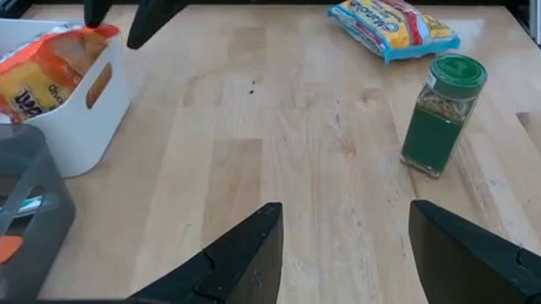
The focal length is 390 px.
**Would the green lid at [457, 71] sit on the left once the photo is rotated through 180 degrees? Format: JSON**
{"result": "yes"}

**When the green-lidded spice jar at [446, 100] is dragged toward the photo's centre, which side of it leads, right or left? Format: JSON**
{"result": "left"}

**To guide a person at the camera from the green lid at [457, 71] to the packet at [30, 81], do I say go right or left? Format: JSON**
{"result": "left"}

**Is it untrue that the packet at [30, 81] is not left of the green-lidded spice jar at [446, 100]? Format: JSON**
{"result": "yes"}

